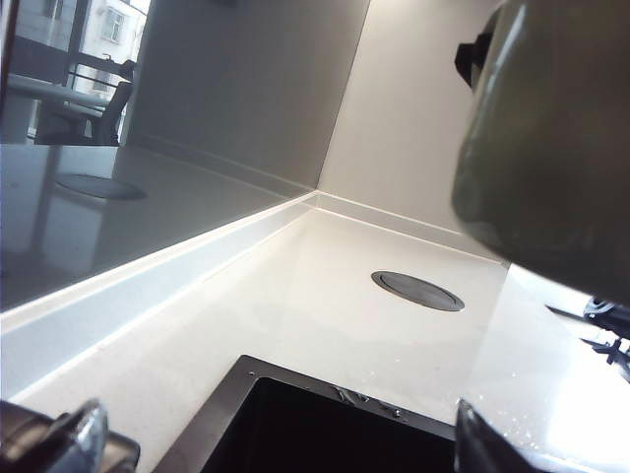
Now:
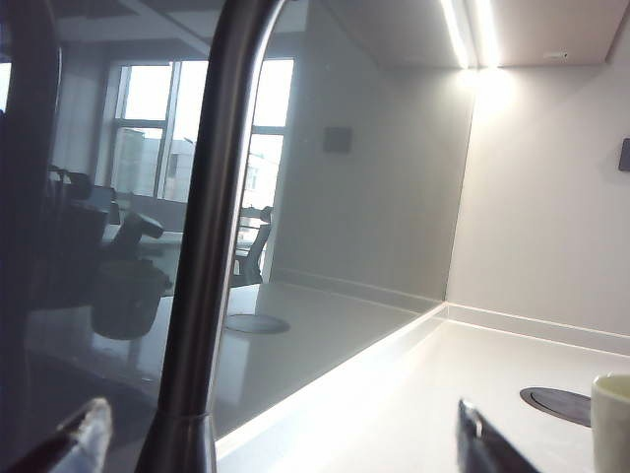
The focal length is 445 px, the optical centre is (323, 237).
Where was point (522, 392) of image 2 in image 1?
[373, 274]
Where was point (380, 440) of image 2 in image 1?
[233, 311]
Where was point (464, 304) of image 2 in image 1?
[334, 193]
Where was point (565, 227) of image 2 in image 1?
[436, 130]
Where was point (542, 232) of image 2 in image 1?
[416, 132]
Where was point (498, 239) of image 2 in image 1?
[375, 134]
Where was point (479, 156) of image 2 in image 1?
[371, 42]
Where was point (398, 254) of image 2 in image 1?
[274, 130]
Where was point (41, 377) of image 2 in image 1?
out of view
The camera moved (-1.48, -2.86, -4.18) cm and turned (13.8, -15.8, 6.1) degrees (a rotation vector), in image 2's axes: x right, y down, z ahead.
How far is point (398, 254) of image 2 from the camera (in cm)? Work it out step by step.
In image 1: (274, 130)
Lens distortion: small
With the camera's turn undone = (274, 130) rotated by (-13.8, 15.8, -6.1) degrees = (392, 238)
Parallax in y = 238 - 254 = -16 px
Pixels from centre = 238 - 237 = 1 px
Depth = (focal length * move down - pixels from centre * move ahead) / parallax = (445 * (-2.86) - 1 * (-4.18)) / (-16) = (-1272.7 - (-4.18)) / (-16) = -1268.52 / (-16) = 79.3 cm
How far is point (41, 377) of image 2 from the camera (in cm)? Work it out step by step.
In image 1: out of view, so can't triangulate
Depth: about 22.8 cm
